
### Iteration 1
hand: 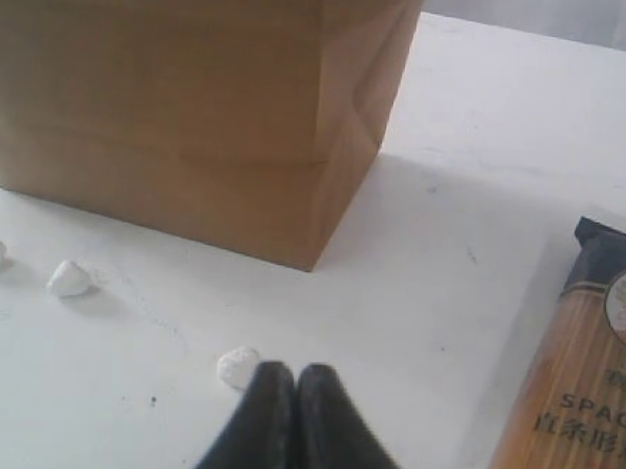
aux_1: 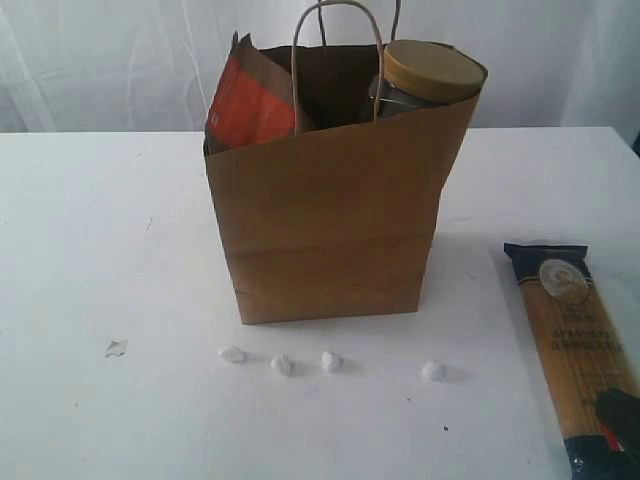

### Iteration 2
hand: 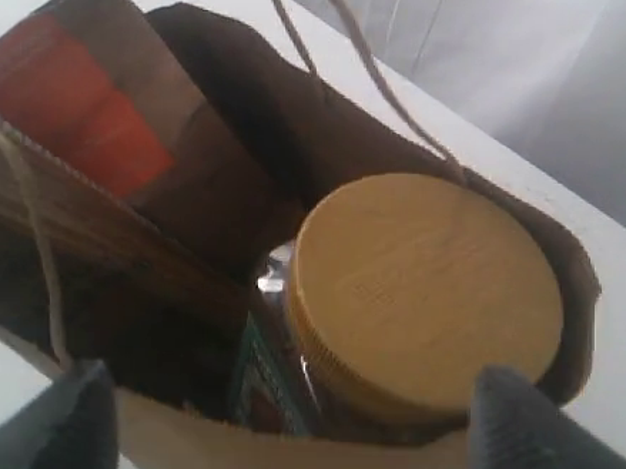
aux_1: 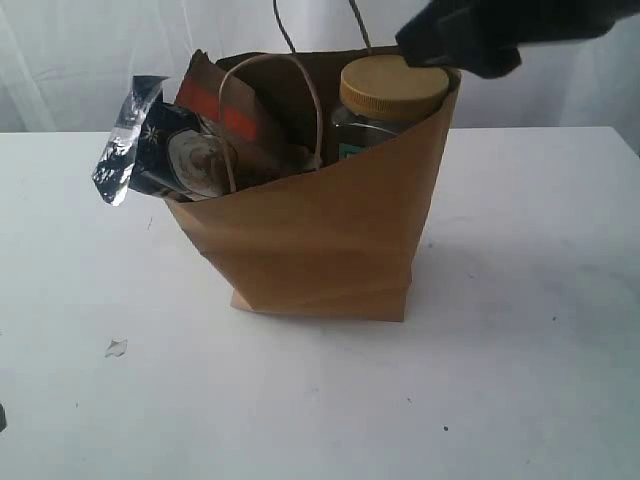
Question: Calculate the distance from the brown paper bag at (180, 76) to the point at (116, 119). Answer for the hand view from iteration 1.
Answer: approx. 43 millimeters

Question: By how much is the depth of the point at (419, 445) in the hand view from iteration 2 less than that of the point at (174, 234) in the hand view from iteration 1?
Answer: 182 millimeters

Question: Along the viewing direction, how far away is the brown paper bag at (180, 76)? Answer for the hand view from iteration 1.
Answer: approx. 319 millimeters

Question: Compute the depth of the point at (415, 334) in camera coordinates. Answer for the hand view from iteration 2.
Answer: approx. 220 millimeters

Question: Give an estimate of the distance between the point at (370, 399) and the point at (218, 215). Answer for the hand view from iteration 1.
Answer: approx. 125 millimeters

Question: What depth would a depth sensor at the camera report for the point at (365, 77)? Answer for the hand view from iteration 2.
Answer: approx. 737 millimeters

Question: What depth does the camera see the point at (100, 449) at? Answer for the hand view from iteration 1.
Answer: approx. 293 millimeters

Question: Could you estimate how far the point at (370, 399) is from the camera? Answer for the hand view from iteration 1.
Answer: approx. 322 millimeters

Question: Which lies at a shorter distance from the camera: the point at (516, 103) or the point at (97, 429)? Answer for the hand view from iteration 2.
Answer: the point at (97, 429)

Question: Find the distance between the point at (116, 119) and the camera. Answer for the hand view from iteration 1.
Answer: approx. 339 millimeters

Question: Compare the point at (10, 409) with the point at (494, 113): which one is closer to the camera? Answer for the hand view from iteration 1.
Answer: the point at (10, 409)

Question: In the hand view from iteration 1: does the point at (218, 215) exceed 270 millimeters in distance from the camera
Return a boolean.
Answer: true

